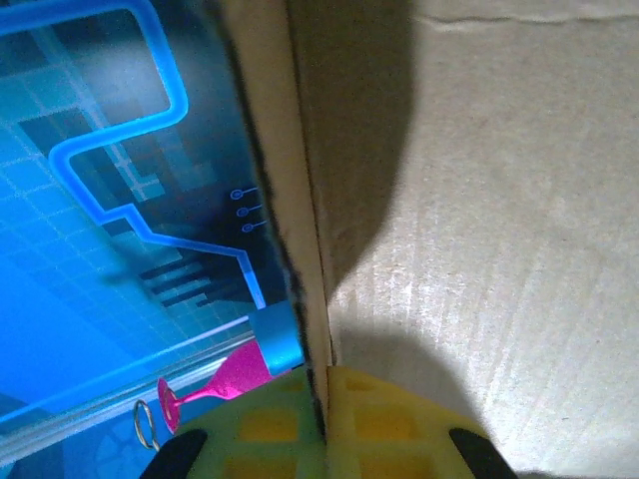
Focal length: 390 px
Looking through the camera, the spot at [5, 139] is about 35.5 cm away.
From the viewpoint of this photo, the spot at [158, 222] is 50.4 cm away.
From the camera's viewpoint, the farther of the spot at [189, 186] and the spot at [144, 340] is the spot at [144, 340].
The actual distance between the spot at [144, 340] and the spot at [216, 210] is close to 32.8 cm.
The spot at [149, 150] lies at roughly 42.1 cm from the camera.
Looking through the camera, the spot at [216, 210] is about 53.0 cm away.
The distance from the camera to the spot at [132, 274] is 56.0 cm.
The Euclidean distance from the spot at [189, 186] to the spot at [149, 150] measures 7.0 cm.
